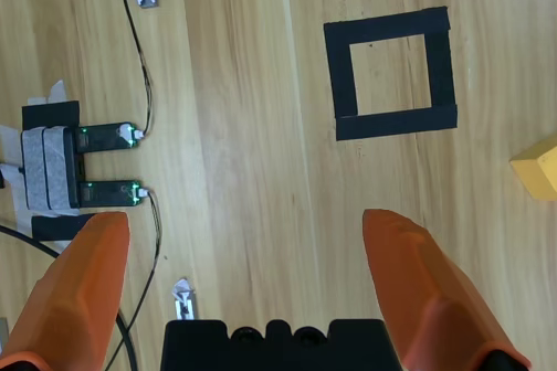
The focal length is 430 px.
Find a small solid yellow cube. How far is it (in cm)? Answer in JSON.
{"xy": [550, 167], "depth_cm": 32.6}
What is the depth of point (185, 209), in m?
0.396
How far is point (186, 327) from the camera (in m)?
0.082
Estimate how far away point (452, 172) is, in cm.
37.0
